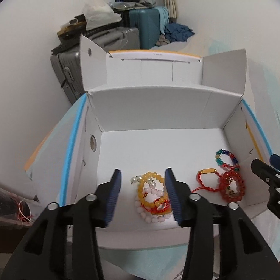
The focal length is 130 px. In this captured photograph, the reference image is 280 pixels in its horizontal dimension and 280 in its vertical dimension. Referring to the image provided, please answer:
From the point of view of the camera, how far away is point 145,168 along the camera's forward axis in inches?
10.48

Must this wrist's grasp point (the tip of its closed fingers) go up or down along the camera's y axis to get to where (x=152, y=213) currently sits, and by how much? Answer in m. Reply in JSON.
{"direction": "down", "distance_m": 0.096}

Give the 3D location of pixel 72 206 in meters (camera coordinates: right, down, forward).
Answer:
(-0.045, 0.044, 0.071)

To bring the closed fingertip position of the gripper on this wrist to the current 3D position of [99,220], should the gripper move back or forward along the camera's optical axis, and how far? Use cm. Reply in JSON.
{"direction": "back", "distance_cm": 6.7}

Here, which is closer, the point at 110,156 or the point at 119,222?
the point at 119,222

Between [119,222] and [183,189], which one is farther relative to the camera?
[119,222]

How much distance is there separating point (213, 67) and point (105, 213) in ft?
1.509

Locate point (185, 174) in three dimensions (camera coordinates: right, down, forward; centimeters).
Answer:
(9.4, 7.1, 25.5)

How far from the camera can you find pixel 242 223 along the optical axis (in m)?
0.047

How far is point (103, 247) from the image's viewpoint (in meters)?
0.099

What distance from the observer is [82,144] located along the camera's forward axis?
19.1 cm

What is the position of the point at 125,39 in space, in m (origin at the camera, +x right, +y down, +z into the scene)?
(-0.075, -0.505, 0.527)

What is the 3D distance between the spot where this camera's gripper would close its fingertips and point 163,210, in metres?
0.123

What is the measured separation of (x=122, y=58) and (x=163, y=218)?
1.512 ft

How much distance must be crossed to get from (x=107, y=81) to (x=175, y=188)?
422 mm

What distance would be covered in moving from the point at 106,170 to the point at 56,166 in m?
0.147

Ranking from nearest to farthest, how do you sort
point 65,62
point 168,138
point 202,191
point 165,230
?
point 165,230 → point 202,191 → point 168,138 → point 65,62

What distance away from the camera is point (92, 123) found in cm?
25.5

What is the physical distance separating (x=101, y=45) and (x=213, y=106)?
0.499 m

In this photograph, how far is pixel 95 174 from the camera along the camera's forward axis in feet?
0.814

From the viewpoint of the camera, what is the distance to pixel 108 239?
0.133 metres

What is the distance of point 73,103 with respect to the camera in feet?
2.292

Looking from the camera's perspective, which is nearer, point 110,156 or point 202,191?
point 202,191

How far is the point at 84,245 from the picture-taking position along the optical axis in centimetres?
4.2

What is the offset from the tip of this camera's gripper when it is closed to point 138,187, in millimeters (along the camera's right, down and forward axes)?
(-5, 53, 110)

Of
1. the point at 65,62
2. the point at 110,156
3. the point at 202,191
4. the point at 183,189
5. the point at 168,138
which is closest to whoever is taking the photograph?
the point at 183,189

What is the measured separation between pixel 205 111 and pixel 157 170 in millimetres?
167
